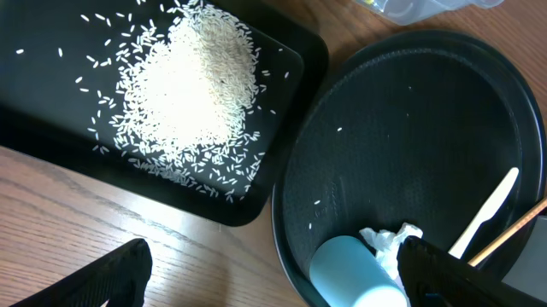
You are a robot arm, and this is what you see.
The chopstick at (485, 251) is fixed in place. Closer to the camera or farther from it: which way does the pale blue cup at (352, 281) have to go to reach it?
(A) farther (B) closer
A
In screen terms, is the shallow black tray at (48, 111) up or down from the pale blue cup at (352, 281)?
(A) down (B) up
B
Moving the white spoon at (494, 201) so it sits at the pale blue cup at (352, 281): farther from the camera, or closer to the camera?
(A) farther (B) closer
B
